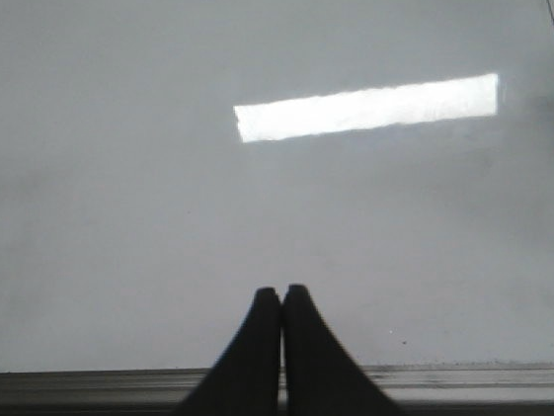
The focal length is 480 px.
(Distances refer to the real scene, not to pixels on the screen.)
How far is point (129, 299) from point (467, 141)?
0.227 m

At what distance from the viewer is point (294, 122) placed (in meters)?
0.317

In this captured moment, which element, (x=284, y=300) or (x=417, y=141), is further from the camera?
(x=417, y=141)

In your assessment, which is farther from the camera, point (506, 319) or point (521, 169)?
point (521, 169)

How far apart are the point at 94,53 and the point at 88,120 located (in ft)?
0.178

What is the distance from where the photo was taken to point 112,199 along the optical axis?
319mm

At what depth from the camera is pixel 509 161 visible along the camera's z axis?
28.7cm

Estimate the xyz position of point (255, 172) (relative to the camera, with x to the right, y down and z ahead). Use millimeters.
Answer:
(-14, -23, 310)

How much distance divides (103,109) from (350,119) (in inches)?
6.81

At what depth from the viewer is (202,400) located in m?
0.071

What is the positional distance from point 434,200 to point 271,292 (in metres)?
0.202

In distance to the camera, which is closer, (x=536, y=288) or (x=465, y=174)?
(x=536, y=288)

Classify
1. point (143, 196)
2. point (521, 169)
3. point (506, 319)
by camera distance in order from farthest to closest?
point (143, 196) > point (521, 169) > point (506, 319)

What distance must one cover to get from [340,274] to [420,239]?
0.166ft

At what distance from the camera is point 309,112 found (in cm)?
31.7

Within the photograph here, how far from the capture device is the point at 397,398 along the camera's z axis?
0.255 metres

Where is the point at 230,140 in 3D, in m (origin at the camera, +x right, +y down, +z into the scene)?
(-0.031, -0.045, 0.319)

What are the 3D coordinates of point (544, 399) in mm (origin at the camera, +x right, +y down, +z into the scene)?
(133, 95, 245)

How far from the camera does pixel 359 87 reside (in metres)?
0.317

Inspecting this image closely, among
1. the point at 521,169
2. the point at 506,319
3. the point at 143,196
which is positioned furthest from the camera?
the point at 143,196

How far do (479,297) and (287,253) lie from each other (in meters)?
0.109

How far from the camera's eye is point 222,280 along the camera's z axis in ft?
0.957

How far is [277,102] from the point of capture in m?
0.323
